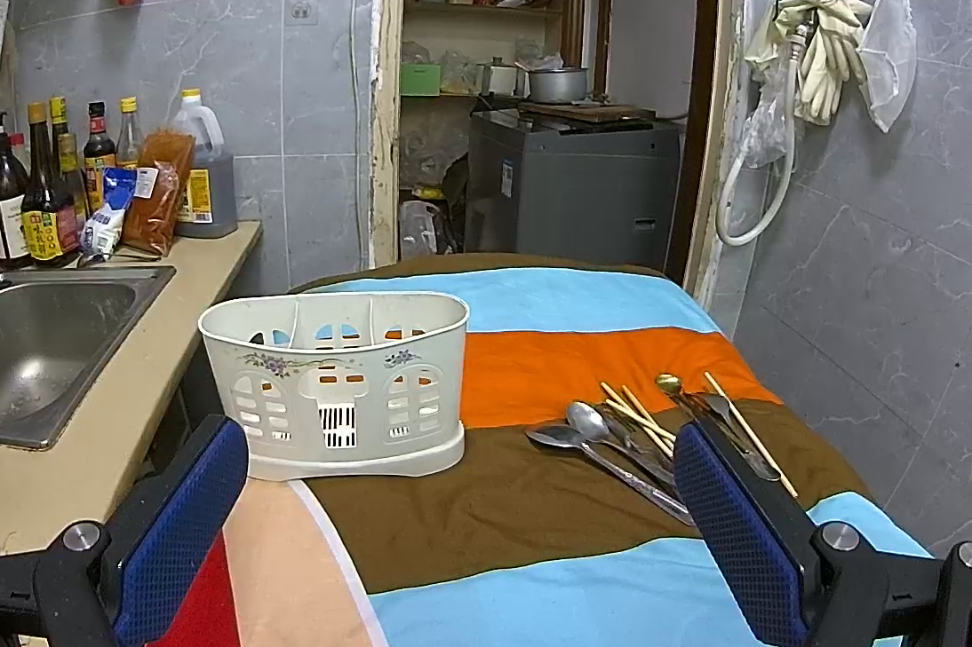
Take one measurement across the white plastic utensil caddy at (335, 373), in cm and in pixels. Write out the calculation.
Physical size ≈ 13.6 cm
Edge pixels: (333, 293), (339, 474)
Apparent size = √((339 - 333)² + (474 - 293)²) = 181 px
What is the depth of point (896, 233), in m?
0.722
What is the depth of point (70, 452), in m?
0.360
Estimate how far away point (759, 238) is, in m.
1.125
